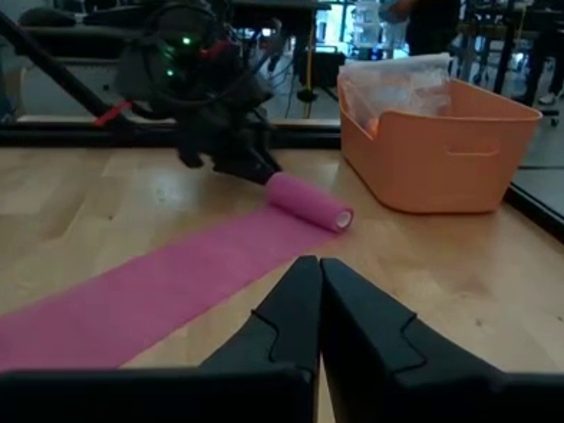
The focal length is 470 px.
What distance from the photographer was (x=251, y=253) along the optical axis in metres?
0.447

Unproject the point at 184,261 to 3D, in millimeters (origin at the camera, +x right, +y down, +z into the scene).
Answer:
(-90, 46, 428)

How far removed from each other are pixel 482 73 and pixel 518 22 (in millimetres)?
519

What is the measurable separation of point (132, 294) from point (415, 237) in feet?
0.944

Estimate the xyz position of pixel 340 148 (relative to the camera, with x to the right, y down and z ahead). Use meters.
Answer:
(0.094, -0.102, 0.747)

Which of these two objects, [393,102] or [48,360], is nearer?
[48,360]

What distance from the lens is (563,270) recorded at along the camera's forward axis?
17.66 inches

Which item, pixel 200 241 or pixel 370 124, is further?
pixel 370 124

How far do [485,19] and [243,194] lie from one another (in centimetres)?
448.7

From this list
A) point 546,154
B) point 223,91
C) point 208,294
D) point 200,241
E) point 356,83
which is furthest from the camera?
point 546,154

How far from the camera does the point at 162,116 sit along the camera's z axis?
513 mm

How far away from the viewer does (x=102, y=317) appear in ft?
1.153

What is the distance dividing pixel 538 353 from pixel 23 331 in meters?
0.373

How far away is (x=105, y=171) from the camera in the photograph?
61.2cm

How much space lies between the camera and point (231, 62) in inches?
20.64

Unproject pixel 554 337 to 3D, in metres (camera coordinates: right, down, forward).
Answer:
(0.207, 0.096, 0.359)

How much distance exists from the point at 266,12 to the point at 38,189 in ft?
2.395

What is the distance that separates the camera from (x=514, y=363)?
0.331 m

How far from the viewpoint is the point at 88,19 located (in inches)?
43.29

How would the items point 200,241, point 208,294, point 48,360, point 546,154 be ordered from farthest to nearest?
point 546,154
point 200,241
point 208,294
point 48,360

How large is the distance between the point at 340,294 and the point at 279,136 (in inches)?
26.33

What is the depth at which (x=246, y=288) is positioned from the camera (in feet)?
1.291

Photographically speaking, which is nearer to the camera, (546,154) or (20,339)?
(20,339)
